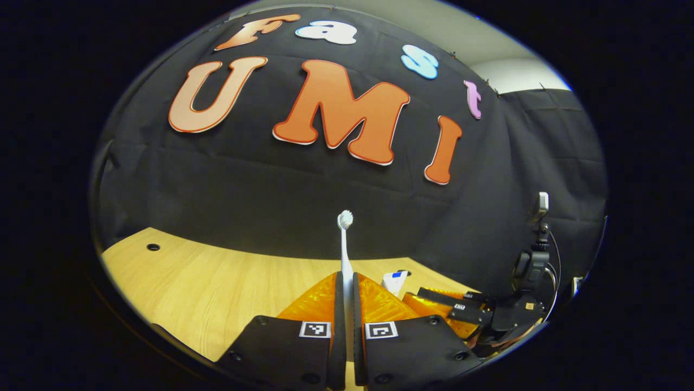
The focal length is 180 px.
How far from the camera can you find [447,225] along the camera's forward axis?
2.496ft

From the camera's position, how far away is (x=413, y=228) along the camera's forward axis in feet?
2.325

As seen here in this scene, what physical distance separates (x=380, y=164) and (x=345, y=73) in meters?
0.363

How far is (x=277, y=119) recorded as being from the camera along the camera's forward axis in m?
0.393

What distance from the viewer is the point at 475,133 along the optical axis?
663 millimetres

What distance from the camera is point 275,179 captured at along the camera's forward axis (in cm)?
44.7

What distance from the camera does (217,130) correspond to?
13.24 inches

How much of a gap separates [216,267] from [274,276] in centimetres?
18.1

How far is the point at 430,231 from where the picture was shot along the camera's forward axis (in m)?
0.762

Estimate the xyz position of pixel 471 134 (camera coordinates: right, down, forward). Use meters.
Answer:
(0.627, -0.373, 0.654)

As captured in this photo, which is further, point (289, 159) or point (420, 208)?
point (420, 208)

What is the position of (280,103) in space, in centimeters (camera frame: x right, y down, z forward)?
(-18.4, -29.4, 37.9)

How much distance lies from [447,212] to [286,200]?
74.3cm

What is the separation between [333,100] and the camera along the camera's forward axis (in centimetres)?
42.3

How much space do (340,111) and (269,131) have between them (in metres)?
0.211

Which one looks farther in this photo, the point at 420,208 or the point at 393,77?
the point at 420,208

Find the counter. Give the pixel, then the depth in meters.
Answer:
(217, 282), 0.300 meters

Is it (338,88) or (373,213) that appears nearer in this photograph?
(338,88)
